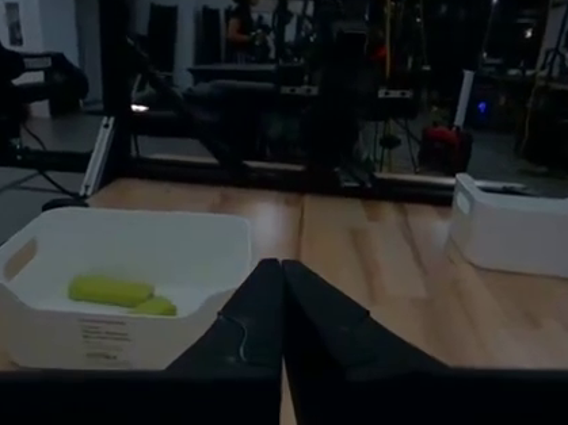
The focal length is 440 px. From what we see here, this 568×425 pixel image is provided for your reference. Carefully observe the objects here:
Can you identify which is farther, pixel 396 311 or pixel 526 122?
pixel 526 122

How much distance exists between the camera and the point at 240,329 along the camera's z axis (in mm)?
70

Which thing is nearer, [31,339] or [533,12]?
[31,339]

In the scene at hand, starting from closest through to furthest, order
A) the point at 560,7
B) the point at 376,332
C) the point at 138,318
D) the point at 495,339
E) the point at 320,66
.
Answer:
the point at 376,332 → the point at 138,318 → the point at 495,339 → the point at 320,66 → the point at 560,7

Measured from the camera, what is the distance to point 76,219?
401mm

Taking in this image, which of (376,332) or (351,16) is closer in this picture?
(376,332)

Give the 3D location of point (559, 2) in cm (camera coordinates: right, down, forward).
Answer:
(275.3, -212.6, 465.9)

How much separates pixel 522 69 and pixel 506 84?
7.93 inches

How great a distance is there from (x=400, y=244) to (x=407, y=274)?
0.272ft

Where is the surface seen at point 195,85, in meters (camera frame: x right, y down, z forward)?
(-0.230, -0.329, 1.121)

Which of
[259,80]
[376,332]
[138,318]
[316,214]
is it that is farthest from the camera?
[259,80]

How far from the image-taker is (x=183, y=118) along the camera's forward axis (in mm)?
733

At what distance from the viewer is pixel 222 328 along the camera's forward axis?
69 mm

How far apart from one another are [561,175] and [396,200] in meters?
4.528

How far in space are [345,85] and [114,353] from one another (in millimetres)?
414

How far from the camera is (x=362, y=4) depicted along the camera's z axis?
24.14 inches

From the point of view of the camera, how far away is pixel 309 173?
30.36 inches

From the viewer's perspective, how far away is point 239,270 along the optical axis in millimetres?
405

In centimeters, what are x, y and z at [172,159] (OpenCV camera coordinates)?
(-21.4, -10.3, 82.8)

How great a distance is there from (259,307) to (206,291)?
0.363 m

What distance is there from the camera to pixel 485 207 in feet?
1.709

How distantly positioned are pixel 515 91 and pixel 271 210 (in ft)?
16.740

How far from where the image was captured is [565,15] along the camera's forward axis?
463.5 cm
